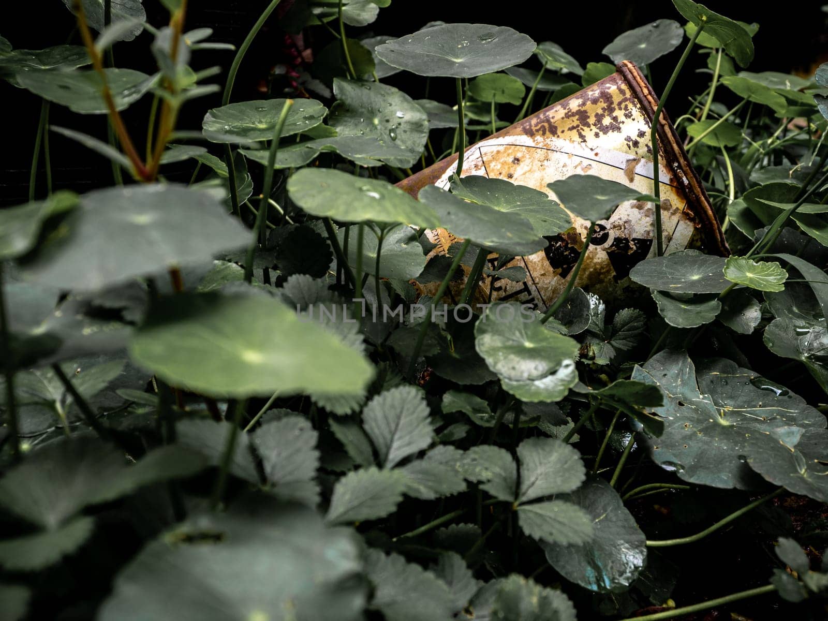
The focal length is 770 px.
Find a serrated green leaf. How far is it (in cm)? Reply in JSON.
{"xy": [290, 458], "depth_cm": 24.6}
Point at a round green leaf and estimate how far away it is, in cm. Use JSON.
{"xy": [244, 348], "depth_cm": 21.8}
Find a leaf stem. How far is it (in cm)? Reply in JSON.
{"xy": [655, 138], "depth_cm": 39.6}
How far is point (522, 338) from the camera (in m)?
0.30
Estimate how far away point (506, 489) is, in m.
0.28
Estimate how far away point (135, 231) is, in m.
0.21
